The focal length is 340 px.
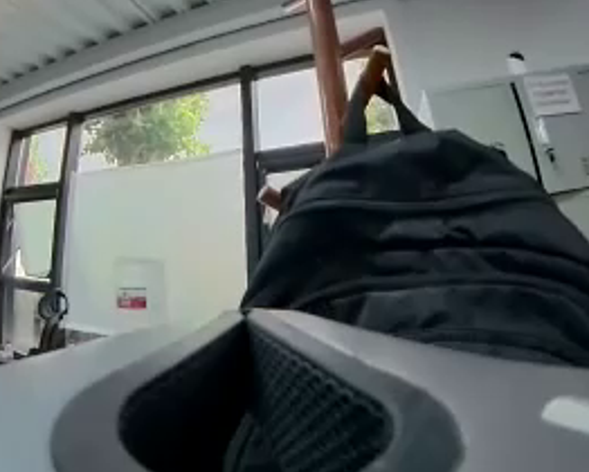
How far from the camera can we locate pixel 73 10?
1650mm

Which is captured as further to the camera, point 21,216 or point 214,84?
point 21,216

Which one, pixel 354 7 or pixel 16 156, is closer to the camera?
pixel 354 7

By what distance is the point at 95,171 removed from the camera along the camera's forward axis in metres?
2.507

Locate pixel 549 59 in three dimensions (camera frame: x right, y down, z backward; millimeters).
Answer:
(1446, -872, -1494)

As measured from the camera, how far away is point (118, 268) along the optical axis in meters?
1.631

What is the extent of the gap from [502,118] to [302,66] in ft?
4.825

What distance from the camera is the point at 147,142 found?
243.5 cm

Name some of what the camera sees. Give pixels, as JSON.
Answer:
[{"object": "backpack", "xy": [443, 255]}]

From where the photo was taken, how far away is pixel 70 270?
8.256 feet

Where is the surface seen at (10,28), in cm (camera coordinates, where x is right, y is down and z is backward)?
(-208.6, -141.8, -164.0)

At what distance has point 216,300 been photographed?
217.6cm

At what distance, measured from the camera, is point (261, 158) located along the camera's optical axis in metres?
2.123

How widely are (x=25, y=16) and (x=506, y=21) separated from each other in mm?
3162

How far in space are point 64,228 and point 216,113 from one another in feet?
5.568

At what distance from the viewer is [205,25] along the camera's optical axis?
184.9 centimetres

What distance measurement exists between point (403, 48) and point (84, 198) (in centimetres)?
266.1

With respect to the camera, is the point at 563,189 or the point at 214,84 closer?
the point at 563,189
